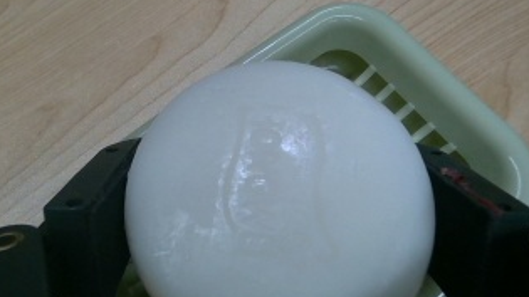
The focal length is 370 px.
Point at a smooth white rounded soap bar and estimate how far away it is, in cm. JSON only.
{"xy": [279, 207], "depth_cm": 6.6}
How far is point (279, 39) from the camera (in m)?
0.113
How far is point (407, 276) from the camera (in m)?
0.066
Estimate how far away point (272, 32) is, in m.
0.150
